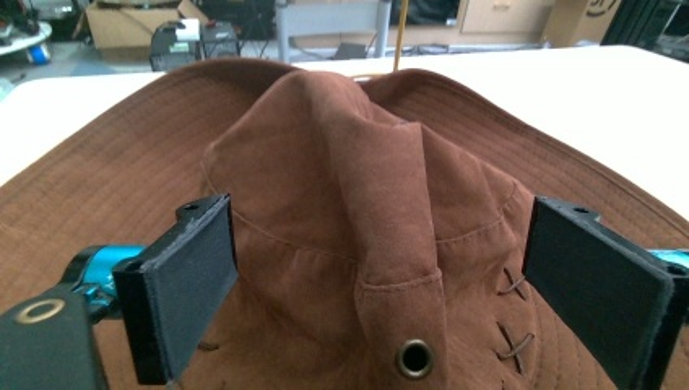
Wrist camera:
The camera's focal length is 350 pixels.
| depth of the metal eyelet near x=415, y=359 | 80 millimetres |
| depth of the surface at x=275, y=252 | 114 millimetres |
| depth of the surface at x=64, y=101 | 366 millimetres |
